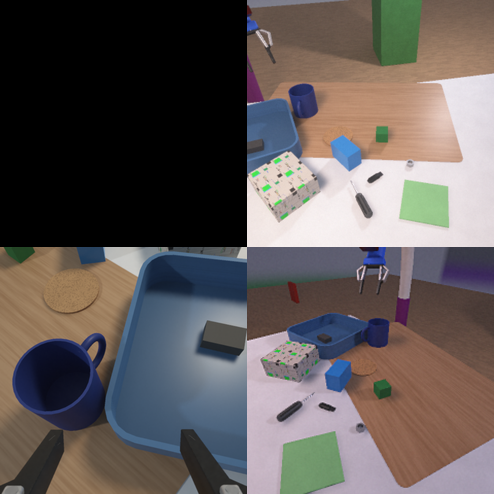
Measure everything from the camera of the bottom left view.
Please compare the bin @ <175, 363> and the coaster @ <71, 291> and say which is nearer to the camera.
That would be the bin.
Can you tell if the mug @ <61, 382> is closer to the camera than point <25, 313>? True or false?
true
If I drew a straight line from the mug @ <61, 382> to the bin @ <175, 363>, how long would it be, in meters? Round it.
The distance is about 0.16 meters.
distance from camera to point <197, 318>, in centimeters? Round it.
It's 37 centimeters away.
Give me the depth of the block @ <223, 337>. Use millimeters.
Its depth is about 329 millimeters.
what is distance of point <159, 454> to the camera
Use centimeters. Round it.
Its depth is about 30 centimeters.
